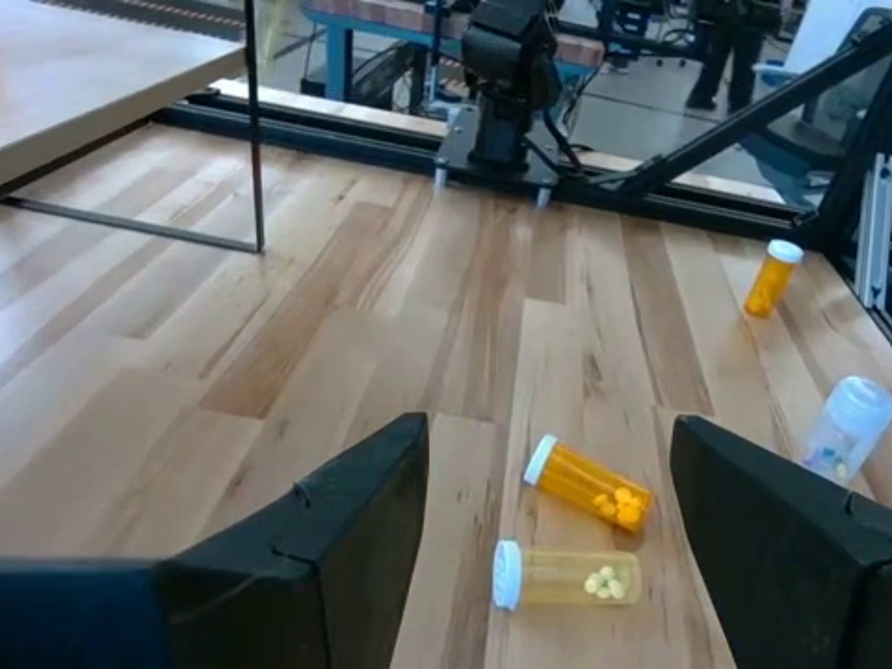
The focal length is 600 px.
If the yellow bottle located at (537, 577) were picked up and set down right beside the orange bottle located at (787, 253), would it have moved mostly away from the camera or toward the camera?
away from the camera

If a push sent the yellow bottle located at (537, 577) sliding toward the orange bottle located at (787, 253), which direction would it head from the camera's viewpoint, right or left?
right

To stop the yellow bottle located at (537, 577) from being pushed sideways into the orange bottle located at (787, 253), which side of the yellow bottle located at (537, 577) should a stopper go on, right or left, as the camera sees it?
right

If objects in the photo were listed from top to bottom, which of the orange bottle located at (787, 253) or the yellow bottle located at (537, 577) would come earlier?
the orange bottle

